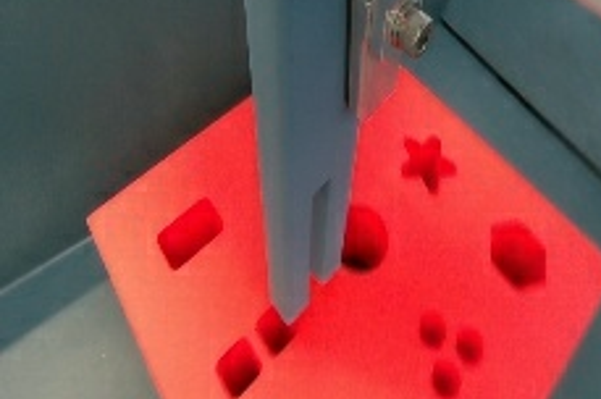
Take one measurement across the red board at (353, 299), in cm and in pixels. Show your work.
Physical size ≈ 24.6 cm
Opposite edges: (155, 384), (558, 212)
Apparent size = √((558 - 155)² + (384 - 212)²) = 438 px
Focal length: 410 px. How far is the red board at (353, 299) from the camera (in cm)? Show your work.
Depth = focal length × physical size / apparent size = 410 × 24.6 / 438 = 23.0 cm
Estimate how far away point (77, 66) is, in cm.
25.6
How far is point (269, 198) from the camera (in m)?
0.161
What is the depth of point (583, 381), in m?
0.258
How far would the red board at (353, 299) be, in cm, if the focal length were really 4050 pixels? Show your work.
Depth = focal length × physical size / apparent size = 4050 × 24.6 / 438 = 227.5 cm
